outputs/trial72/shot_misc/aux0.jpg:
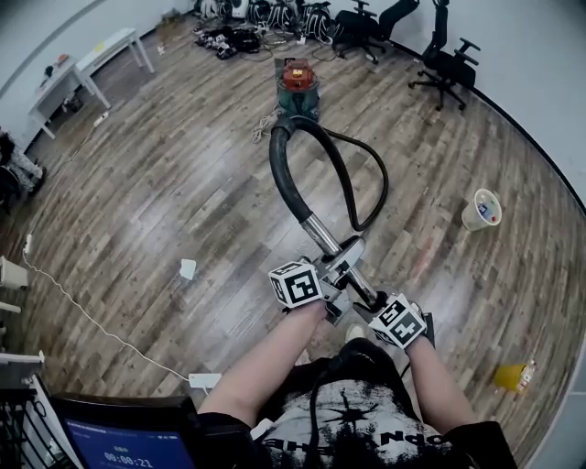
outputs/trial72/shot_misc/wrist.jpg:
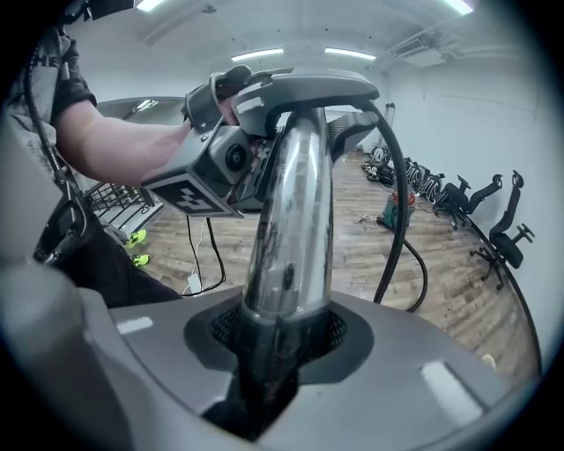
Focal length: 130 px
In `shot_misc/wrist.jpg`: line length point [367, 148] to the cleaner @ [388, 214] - 13.8 ft
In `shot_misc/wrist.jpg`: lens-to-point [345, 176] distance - 8.4 ft
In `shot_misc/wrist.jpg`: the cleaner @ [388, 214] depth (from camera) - 4.1 ft
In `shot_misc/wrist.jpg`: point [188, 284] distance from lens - 3.1 ft
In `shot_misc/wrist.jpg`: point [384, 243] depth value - 3.8 ft
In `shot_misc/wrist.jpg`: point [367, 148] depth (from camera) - 13.0 ft
